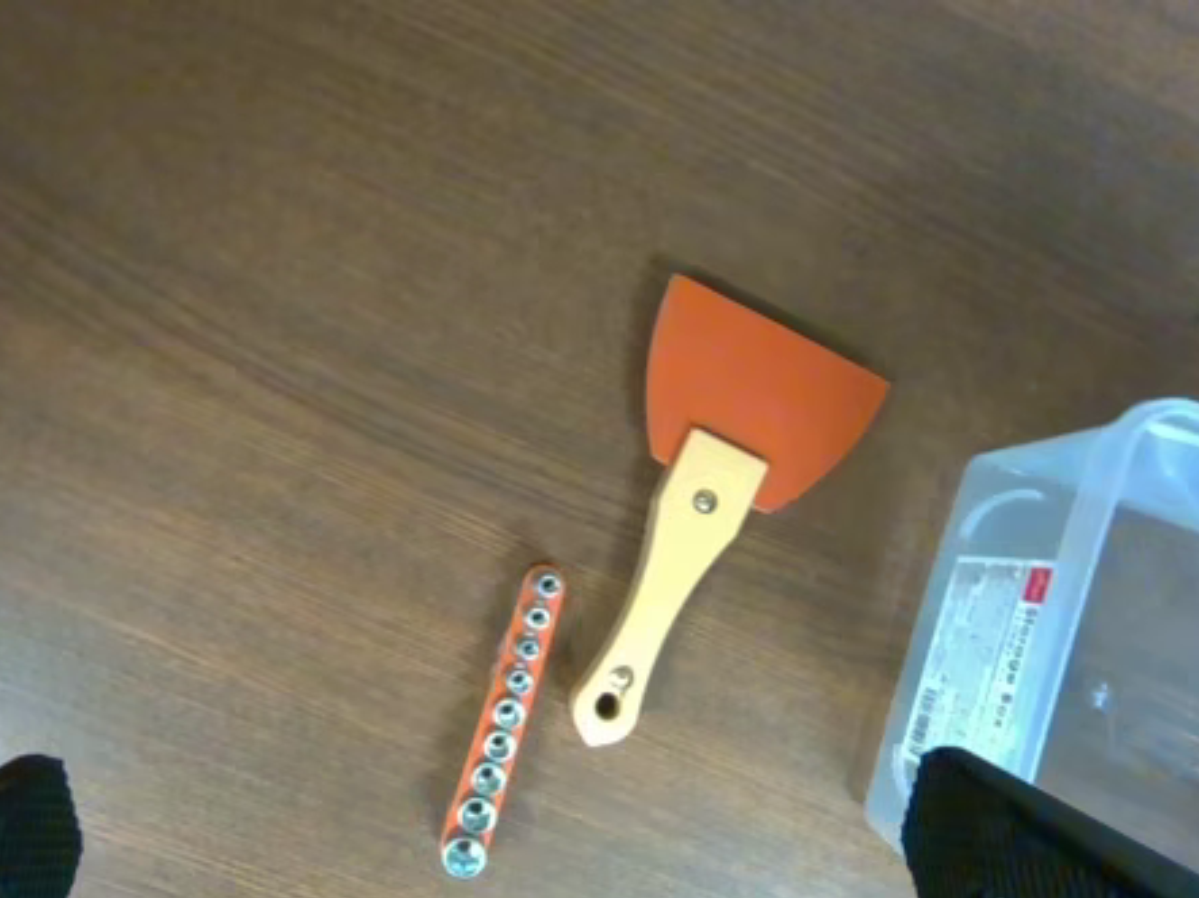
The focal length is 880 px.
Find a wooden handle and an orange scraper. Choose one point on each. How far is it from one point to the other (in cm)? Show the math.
Wooden handle: at (707, 488), depth ≈ 34.6 cm
Orange scraper: at (761, 407), depth ≈ 35.0 cm
Offset across the image ≈ 3.9 cm
Depth offset = 35.0 - 34.6 = 0.4 cm
Total distance = √(offset across the image² + depth offset²) = √(3.9² + 0.4²) = 3.9 cm
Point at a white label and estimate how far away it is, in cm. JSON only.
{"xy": [997, 591], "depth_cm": 30.9}
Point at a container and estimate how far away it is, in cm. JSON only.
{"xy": [1135, 658], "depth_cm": 37.1}
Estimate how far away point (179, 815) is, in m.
0.34
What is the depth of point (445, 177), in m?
0.36
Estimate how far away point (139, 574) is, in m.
0.34
